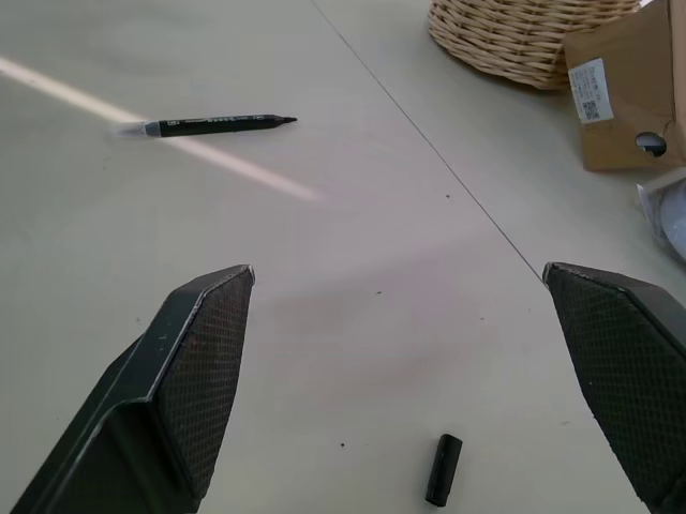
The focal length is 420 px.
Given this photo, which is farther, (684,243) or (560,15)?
(560,15)

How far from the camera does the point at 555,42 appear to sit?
0.401 metres

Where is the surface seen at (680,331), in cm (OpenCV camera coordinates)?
(5.2, 1.1, 6.3)

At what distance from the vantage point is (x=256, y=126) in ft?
1.117

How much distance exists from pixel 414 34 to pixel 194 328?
1.680 ft

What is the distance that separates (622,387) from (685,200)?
13.44 inches

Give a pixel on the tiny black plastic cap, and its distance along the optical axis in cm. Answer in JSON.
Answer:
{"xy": [444, 468], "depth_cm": 20.7}

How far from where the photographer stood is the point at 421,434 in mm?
219

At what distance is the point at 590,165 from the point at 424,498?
338mm

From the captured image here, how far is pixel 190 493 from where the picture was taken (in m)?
0.068

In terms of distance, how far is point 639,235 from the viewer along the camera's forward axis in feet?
1.163

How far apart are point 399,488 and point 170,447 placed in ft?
0.568

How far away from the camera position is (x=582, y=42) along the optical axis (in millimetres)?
354

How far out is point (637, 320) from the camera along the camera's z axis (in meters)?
0.069

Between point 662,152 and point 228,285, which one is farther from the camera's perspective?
point 662,152

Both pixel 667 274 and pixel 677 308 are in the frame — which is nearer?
pixel 677 308

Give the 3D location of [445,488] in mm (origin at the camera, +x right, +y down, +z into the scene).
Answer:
(52, 112, 202)

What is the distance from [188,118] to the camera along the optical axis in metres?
0.334
